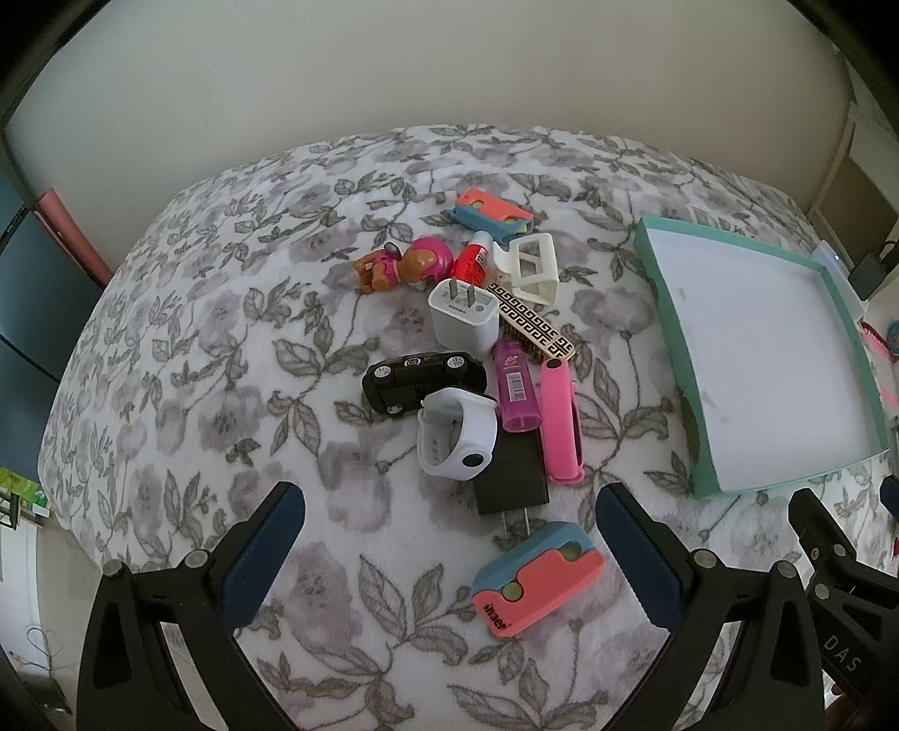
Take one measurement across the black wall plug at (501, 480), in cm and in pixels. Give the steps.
Actual span ≈ 3.8 cm
Edges: (473, 484), (545, 475)
Span in pixels = √((545 - 473)² + (484 - 475)²) = 73 px
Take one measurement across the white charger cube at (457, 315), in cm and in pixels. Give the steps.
Actual span ≈ 4.6 cm
Edges: (428, 306), (499, 330)
Span in pixels = √((499 - 428)² + (330 - 306)²) = 75 px
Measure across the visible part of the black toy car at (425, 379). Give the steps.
Actual span ≈ 7.3 cm
Edges: (364, 396), (480, 364)
Span in pixels = √((480 - 364)² + (396 - 364)²) = 120 px
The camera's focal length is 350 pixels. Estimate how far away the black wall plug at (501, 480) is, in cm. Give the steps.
Distance = focal length × actual span / span in pixels = 350 × 3.8 / 73 = 18.2 cm
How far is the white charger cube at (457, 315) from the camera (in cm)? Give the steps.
Distance = focal length × actual span / span in pixels = 350 × 4.6 / 75 = 21.5 cm
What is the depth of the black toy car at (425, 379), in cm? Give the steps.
Distance = focal length × actual span / span in pixels = 350 × 7.3 / 120 = 21.3 cm
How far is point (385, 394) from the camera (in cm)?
20.6
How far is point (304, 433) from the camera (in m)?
0.224
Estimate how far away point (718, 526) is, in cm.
15.9
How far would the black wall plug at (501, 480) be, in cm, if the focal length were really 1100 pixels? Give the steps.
Distance = focal length × actual span / span in pixels = 1100 × 3.8 / 73 = 57.3 cm
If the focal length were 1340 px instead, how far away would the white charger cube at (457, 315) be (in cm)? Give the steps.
Distance = focal length × actual span / span in pixels = 1340 × 4.6 / 75 = 82.2 cm
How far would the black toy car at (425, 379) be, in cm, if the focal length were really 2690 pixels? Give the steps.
Distance = focal length × actual span / span in pixels = 2690 × 7.3 / 120 = 163.6 cm
